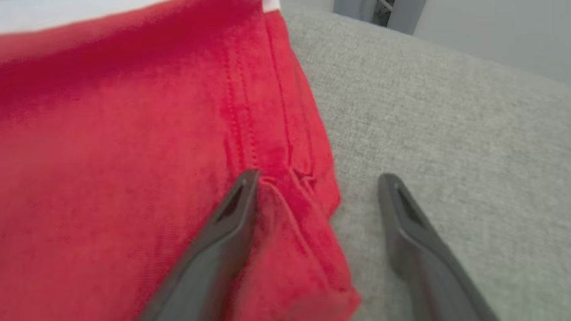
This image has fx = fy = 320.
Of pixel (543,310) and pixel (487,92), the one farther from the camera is pixel (487,92).
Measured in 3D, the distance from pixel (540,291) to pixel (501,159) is 2 inches.
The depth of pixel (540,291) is 3 inches.
